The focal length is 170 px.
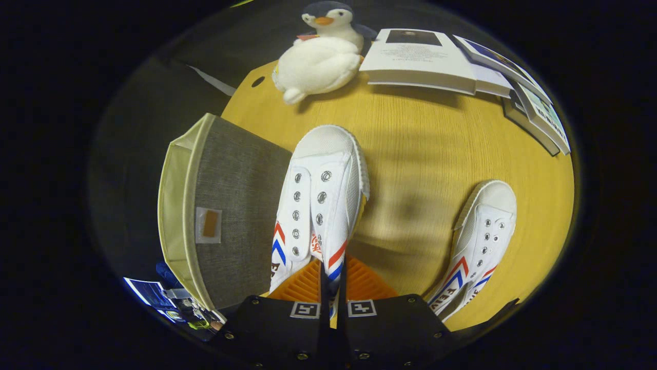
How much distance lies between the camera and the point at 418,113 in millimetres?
212

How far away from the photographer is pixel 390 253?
0.21 metres

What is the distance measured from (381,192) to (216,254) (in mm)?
225

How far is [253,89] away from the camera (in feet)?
1.32

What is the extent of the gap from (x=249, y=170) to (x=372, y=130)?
0.620 feet

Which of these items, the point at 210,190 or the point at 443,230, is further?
the point at 443,230

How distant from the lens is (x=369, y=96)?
0.809 ft

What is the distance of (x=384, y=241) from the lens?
0.695 feet

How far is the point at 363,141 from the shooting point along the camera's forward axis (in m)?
0.24

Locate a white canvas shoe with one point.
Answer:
(321, 201)

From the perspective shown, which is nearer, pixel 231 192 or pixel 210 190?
pixel 210 190

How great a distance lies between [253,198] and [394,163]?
0.20m

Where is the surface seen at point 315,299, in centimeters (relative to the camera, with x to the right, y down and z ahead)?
(-1.0, 7.2, 7.8)

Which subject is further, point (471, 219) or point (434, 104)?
point (434, 104)

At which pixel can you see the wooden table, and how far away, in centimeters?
[425, 154], 20.4 centimeters

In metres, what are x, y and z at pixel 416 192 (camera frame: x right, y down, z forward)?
(0.111, 0.002, 0.204)

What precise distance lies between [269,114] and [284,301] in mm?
403

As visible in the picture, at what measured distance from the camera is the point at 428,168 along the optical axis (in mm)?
201

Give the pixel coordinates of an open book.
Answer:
(421,57)

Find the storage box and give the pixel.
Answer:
[235, 205]

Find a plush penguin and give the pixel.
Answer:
(321, 57)

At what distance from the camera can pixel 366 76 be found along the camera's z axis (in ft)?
0.83
